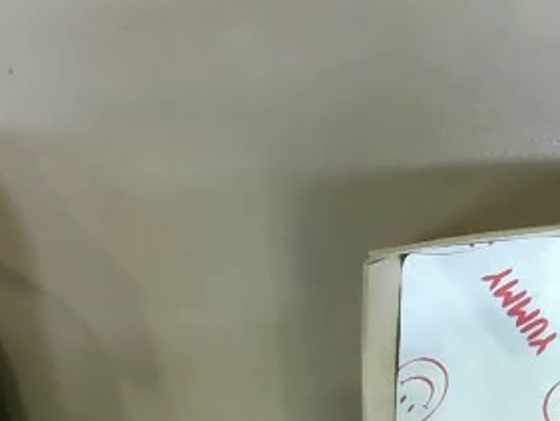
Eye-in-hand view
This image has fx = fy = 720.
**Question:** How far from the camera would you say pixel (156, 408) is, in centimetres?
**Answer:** 17.2

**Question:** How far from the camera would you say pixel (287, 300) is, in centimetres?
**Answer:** 16.2

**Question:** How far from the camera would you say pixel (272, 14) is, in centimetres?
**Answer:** 14.7

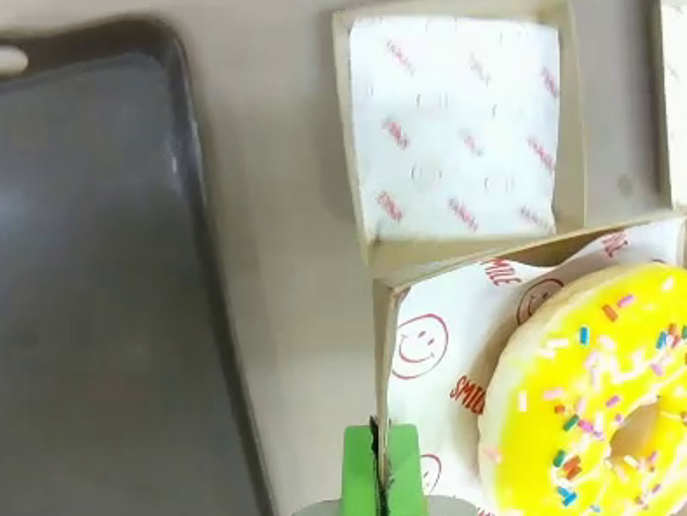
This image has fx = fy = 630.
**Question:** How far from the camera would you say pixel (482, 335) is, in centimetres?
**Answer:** 15.7

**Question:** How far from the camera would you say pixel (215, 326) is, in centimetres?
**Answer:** 38.7

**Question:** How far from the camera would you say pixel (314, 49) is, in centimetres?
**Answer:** 34.5

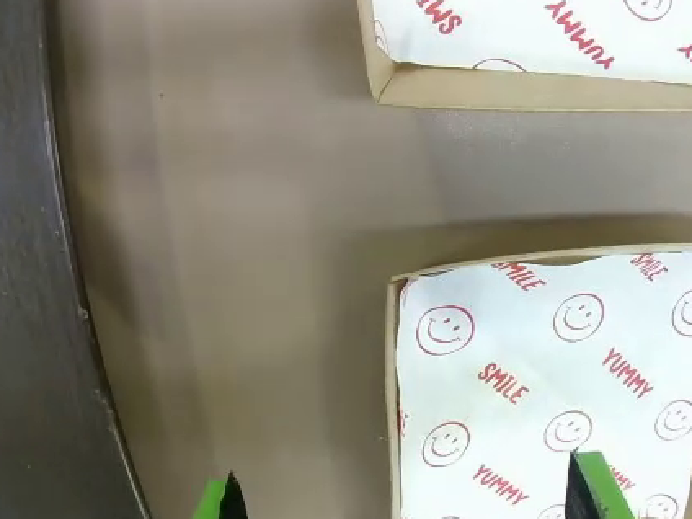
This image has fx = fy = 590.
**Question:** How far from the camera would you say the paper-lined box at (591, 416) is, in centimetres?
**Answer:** 19.3

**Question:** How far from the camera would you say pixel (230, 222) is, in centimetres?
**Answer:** 17.4

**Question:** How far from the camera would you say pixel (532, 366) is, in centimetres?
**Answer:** 18.7

